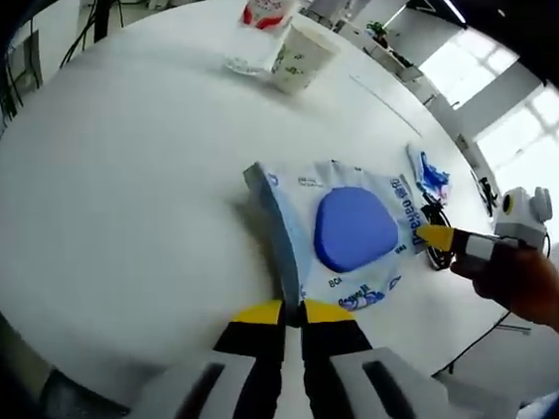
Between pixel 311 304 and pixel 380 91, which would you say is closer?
pixel 311 304

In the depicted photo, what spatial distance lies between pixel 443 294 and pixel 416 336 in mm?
108

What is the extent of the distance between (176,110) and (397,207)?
249 millimetres

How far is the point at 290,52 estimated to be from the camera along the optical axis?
0.598 feet

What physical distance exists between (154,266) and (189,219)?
3.8 centimetres

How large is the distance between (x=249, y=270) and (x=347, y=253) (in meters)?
0.073

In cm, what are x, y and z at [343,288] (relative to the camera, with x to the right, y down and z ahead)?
(4.6, 5.8, 14.1)

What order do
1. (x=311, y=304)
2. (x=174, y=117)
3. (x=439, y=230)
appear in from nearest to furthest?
1. (x=311, y=304)
2. (x=174, y=117)
3. (x=439, y=230)

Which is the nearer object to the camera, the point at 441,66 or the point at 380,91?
the point at 380,91

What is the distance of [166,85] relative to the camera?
0.160 meters

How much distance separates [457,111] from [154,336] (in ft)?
12.144

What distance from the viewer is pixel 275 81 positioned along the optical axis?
0.221m

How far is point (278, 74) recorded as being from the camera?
0.694 feet

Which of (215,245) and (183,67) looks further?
(183,67)

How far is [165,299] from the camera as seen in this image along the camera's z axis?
0.335ft

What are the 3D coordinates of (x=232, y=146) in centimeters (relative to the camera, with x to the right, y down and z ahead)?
(-3.9, -5.2, 16.6)

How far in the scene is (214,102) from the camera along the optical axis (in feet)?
0.583

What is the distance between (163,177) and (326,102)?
24.3 centimetres

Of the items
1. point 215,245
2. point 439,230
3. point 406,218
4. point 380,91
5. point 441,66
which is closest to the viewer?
point 215,245

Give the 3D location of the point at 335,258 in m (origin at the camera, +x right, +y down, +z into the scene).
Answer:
(0.039, 0.035, 0.143)

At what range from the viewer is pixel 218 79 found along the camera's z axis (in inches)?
7.67

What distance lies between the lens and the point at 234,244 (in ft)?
0.443

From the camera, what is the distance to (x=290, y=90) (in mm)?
226
